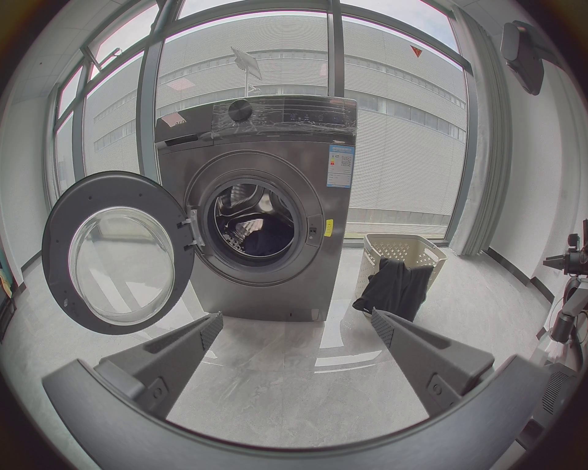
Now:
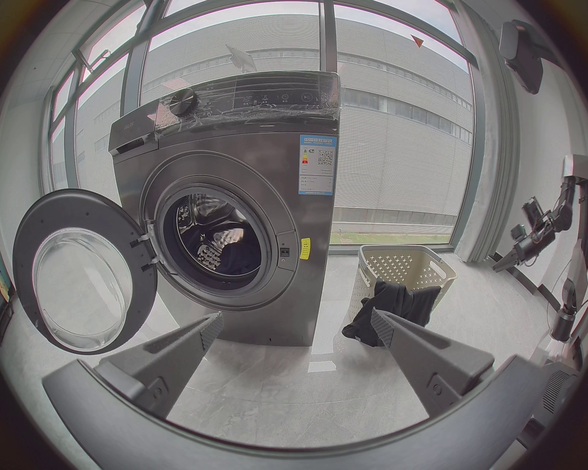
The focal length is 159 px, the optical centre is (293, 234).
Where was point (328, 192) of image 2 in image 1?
[347, 185]
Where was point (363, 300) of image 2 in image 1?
[369, 277]
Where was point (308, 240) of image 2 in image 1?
[331, 220]
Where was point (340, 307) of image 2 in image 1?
[347, 290]
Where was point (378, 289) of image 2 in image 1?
[382, 264]
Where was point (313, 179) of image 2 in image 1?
[337, 176]
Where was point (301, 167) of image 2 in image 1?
[329, 167]
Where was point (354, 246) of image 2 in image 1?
[358, 239]
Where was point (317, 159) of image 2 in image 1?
[340, 162]
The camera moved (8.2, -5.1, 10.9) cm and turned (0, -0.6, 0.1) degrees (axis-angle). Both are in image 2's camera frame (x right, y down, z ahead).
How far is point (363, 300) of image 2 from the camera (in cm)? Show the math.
Same point in image 1: (369, 277)
Lens distortion: too large to triangulate
Depth ≈ 49.1 cm
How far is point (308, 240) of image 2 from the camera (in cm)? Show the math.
Same point in image 1: (331, 220)
Lens distortion: small
With the camera's turn undone = (331, 220) rotated by (0, 0.6, -0.1) degrees = (333, 220)
Disparity in x = 333 - 308 = 25 px
Pixels from centre = 333 - 293 = 40 px
Depth = (focal length × move right - pixels from centre × move ahead) / disparity = (159 × 8.2 - 40 × 10.9) / 25 = (1303.8 - 436) / 25 = 867.8 / 25 = 34.7 cm
